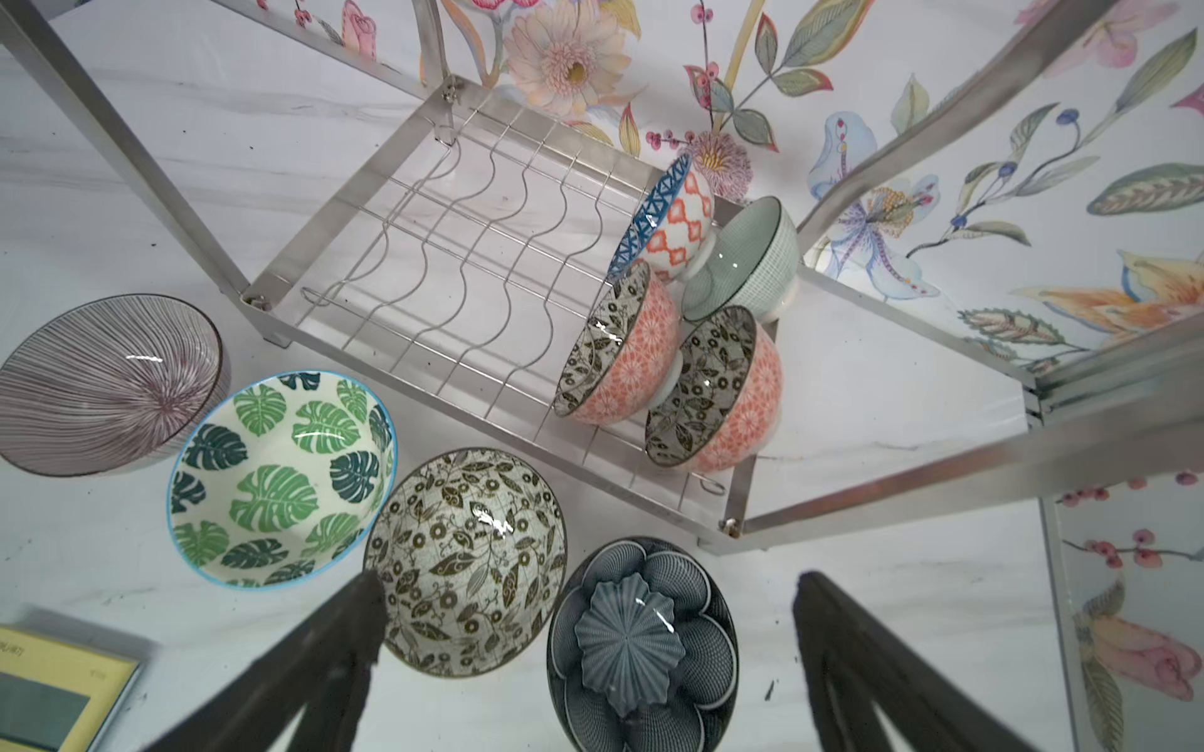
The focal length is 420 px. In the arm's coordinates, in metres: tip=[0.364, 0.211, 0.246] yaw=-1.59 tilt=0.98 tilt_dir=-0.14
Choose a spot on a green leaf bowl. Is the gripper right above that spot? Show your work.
Green leaf bowl: at (286, 465)
Where the gripper would land: (526, 601)
Gap right in the image ~ -0.169 m
Gap up in the image ~ 0.079 m
Image right, in the arm's axes = (cos(yaw), sin(yaw)) = (cos(-1.59), sin(-1.59)) = (-0.019, -1.000)
Image up, in the arm's axes = (-sin(yaw), cos(yaw)) = (1.000, -0.019)
Move = gap right * image right + gap up * image up = -0.169 * (-0.019, -1.000) + 0.079 * (1.000, -0.019) = (0.082, 0.167) m
New position = tip + move = (0.364, 0.211) + (0.082, 0.167) = (0.446, 0.378) m
Length of the move = sqrt(0.082**2 + 0.167**2) = 0.186 m
Lined up (within 0.02 m)? 0.186 >= 0.02, so no
